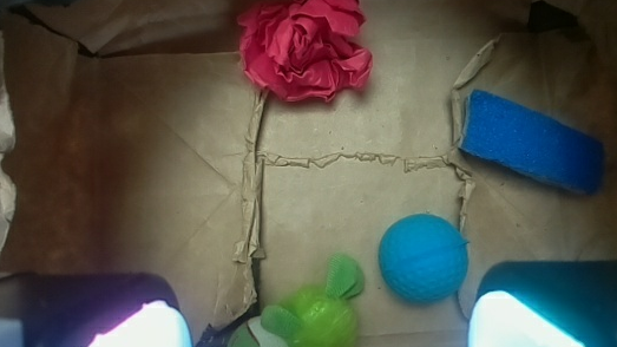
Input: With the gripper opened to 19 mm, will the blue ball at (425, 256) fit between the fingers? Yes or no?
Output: No.
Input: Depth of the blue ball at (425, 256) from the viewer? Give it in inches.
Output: 6.5 in.
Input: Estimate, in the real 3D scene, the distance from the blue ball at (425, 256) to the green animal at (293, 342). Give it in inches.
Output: 2.6 in.
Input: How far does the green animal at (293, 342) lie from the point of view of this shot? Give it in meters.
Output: 0.160 m.
